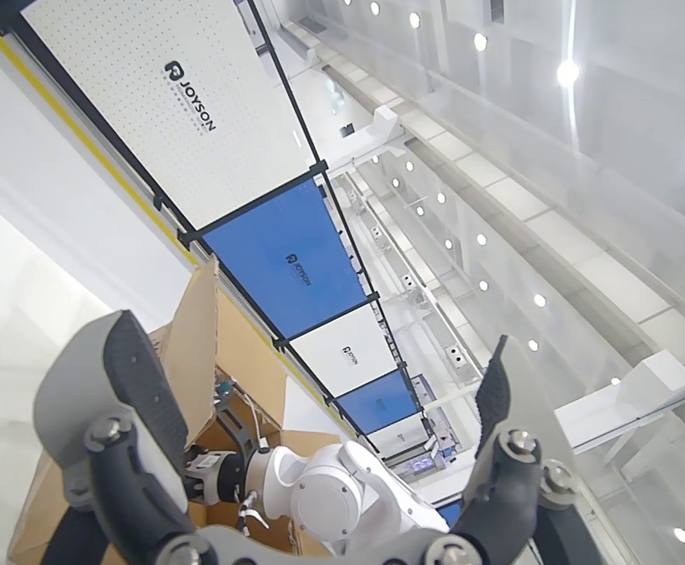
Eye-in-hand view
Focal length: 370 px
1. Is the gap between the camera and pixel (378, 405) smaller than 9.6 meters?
Yes
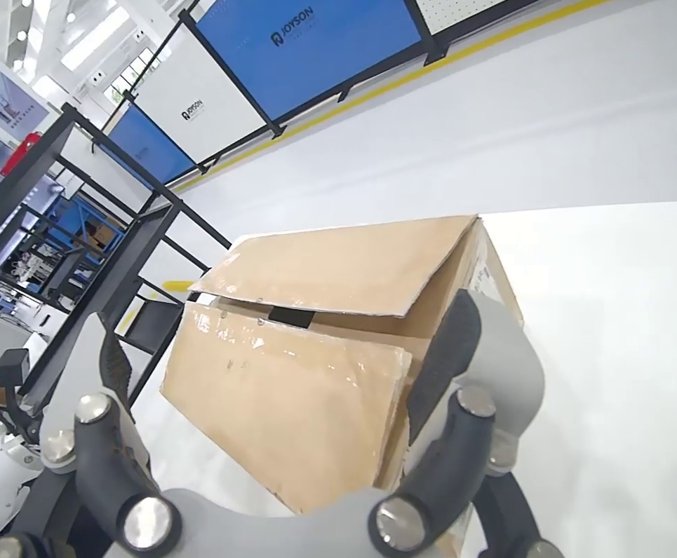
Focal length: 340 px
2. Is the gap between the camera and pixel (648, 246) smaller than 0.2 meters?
No
